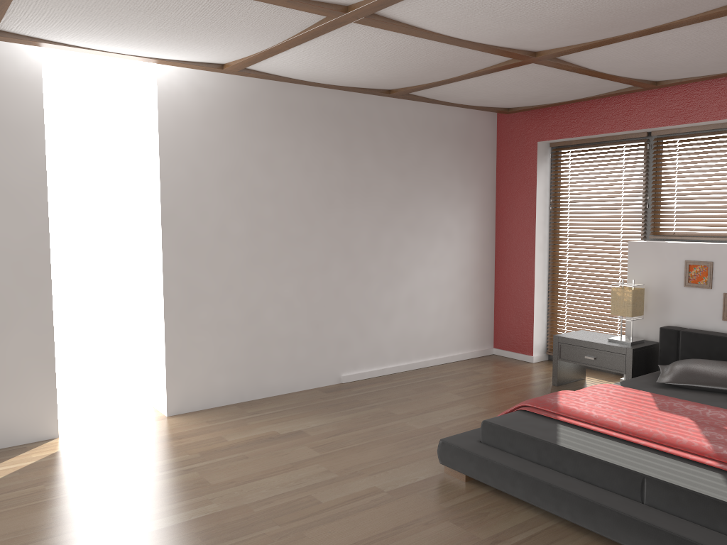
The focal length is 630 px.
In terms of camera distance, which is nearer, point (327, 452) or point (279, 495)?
point (279, 495)

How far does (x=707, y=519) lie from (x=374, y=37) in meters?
2.74

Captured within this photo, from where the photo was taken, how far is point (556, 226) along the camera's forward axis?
6.04 metres

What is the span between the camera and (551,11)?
2.84 metres

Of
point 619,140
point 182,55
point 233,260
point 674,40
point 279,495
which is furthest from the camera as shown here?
point 619,140

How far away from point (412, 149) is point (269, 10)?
2.82 m

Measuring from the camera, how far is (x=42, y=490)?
3.25m

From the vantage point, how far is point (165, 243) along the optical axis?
436 centimetres

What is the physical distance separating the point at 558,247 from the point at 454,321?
1.21 m

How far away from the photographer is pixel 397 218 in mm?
5588

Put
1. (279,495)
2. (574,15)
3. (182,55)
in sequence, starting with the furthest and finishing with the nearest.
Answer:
1. (182,55)
2. (279,495)
3. (574,15)

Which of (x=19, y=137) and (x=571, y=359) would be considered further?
(x=571, y=359)

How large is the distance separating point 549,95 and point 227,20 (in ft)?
9.02

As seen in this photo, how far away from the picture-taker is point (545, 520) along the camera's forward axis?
9.53 feet

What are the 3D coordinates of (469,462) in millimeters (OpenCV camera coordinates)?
(549, 982, 3256)

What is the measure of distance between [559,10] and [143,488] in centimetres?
309

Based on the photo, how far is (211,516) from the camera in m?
2.95

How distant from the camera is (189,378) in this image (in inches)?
178

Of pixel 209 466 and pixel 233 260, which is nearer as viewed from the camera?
pixel 209 466

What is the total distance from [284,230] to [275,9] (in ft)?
7.11

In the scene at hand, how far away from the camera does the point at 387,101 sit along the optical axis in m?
5.43

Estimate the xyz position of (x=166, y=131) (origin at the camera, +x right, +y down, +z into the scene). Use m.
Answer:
(-1.35, -0.96, 4.31)

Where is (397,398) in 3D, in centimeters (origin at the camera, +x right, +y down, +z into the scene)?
(27, 98, 488)
